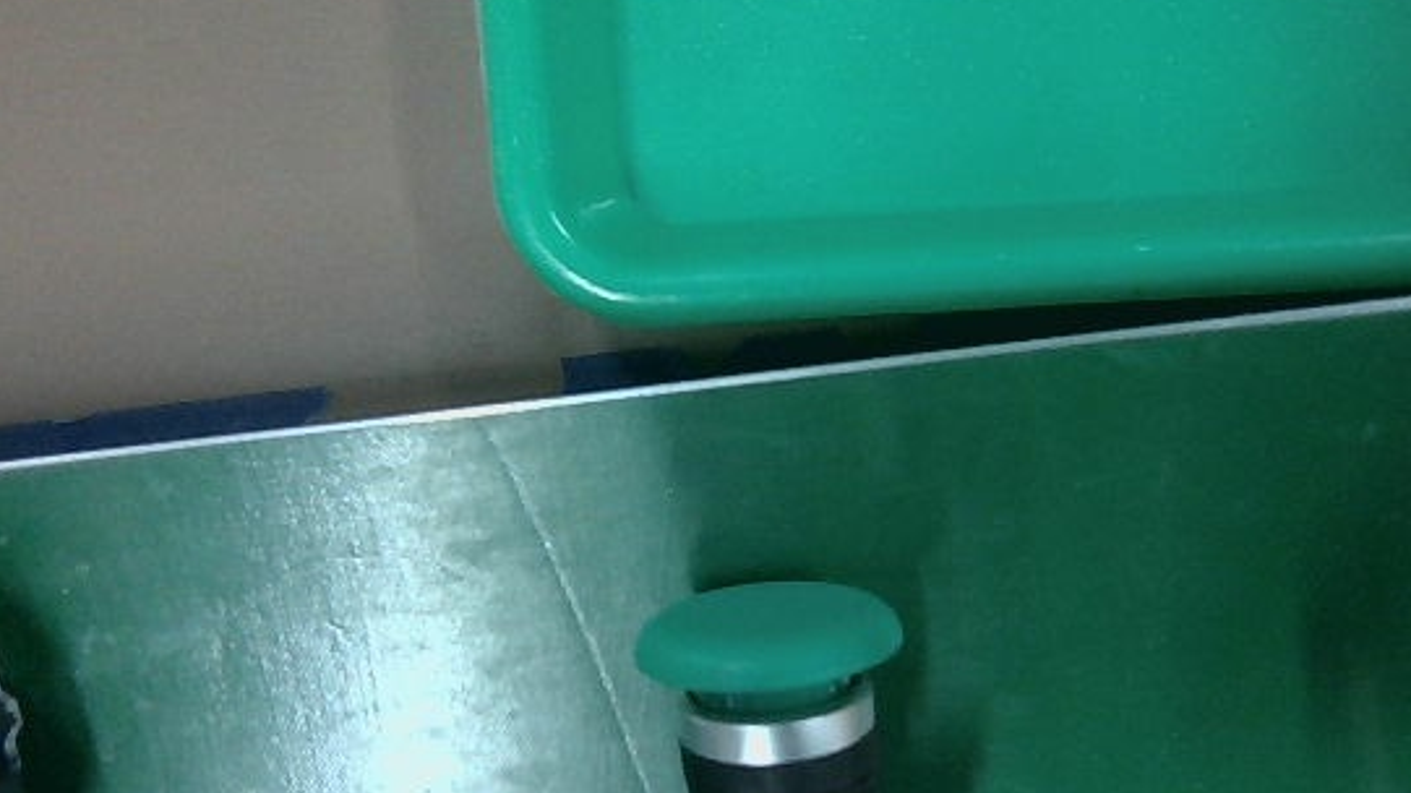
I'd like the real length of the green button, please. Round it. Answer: 4 centimetres.
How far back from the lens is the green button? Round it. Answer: 17 centimetres.
